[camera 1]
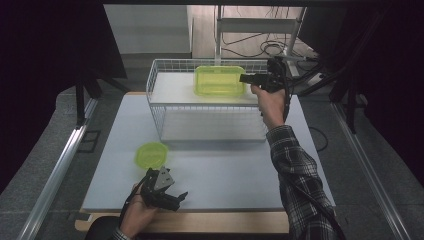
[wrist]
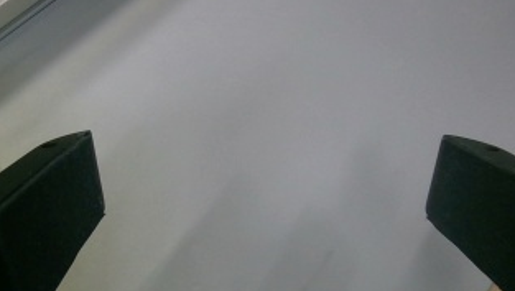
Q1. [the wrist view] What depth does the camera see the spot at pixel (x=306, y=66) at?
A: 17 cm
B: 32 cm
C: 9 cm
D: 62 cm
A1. A

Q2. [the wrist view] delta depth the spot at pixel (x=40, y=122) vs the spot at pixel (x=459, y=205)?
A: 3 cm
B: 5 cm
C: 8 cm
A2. C

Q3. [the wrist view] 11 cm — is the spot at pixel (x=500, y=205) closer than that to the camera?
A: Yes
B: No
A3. A

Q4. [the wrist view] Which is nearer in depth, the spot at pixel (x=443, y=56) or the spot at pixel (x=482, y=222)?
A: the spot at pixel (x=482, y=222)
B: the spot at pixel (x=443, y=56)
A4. A

